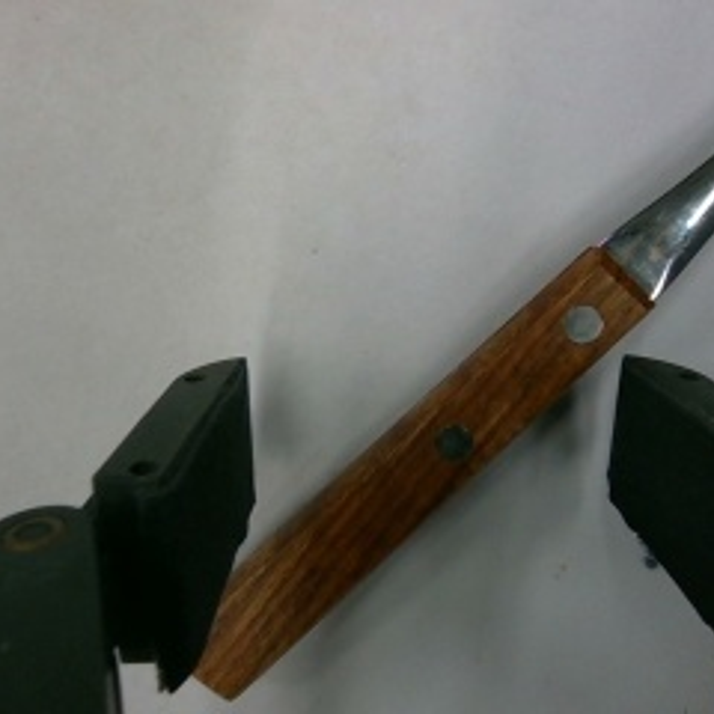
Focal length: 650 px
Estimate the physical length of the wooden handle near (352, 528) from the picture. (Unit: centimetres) About 9.0 centimetres.
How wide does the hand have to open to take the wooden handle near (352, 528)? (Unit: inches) About 0.6 inches.
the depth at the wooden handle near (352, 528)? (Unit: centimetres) About 10.8 centimetres.
